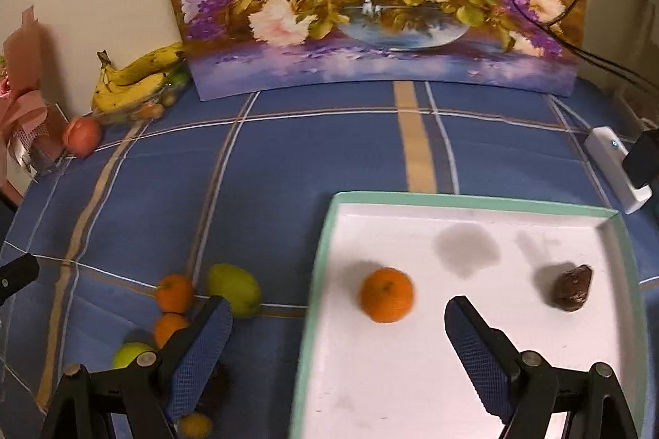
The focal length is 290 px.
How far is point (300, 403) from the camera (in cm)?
15.4
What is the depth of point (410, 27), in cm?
29.1
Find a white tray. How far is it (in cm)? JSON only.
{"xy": [391, 425], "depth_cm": 15.8}
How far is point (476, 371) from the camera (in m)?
0.077
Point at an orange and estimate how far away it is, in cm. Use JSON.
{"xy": [385, 296], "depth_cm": 17.8}
